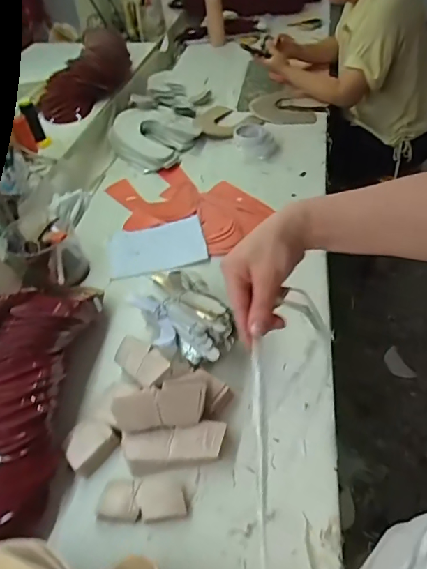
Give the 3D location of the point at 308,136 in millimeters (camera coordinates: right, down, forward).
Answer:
(286, -445, 1318)

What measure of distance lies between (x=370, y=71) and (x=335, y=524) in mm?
1219

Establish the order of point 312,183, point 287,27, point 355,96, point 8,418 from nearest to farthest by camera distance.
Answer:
point 8,418 → point 312,183 → point 355,96 → point 287,27

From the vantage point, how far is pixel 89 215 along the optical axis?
1.12 metres

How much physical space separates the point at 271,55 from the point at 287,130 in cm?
28.4

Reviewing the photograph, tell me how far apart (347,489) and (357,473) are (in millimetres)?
61

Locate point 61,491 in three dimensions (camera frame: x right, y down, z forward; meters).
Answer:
(-0.224, 0.305, 0.648)

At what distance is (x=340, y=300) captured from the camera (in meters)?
1.77

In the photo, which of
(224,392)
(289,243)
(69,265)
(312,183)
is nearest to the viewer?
(289,243)

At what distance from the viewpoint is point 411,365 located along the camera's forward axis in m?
1.55

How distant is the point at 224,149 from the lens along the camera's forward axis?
1.28 m

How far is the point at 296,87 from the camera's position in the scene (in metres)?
1.44

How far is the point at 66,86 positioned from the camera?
4.290ft

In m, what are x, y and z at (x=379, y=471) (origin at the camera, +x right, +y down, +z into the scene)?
(0.495, 0.557, 1.306)

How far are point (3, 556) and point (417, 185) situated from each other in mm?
586

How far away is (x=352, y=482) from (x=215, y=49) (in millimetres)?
1749

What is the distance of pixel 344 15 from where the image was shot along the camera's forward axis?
1.40 meters

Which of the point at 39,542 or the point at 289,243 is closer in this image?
the point at 289,243

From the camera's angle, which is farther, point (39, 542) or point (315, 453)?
point (315, 453)

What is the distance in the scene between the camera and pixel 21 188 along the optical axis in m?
1.01

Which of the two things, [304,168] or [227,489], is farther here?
[304,168]

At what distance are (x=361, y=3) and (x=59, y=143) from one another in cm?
95.1

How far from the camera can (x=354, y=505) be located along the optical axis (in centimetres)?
124.6
